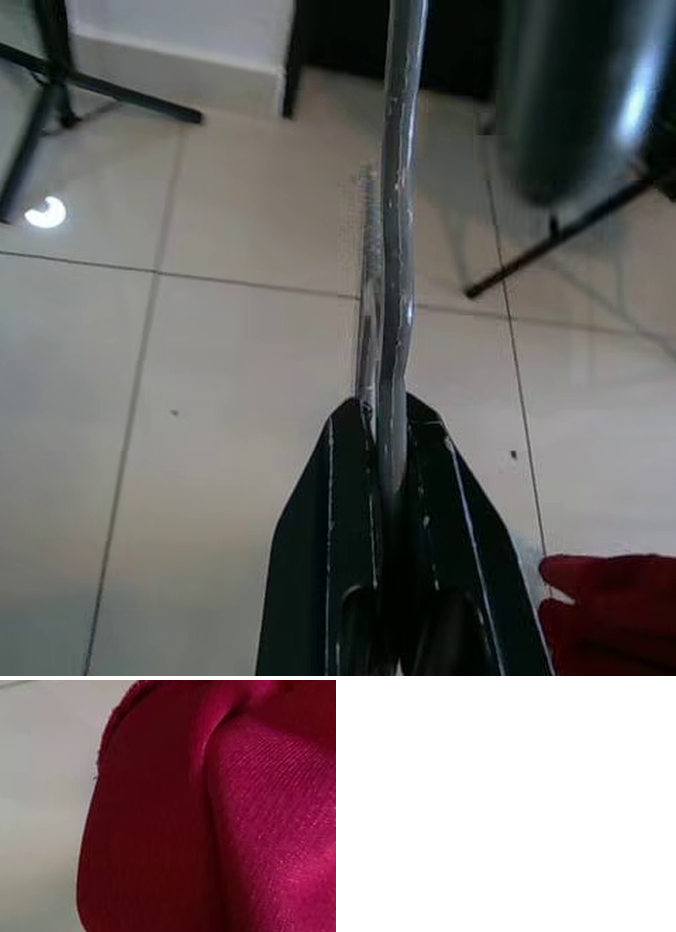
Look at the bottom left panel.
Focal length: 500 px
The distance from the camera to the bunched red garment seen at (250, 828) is 2.4 in.
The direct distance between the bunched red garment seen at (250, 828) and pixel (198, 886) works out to 0.4 in.
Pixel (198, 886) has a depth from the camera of 2.6 in.
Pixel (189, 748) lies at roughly 2.8 in from the camera.
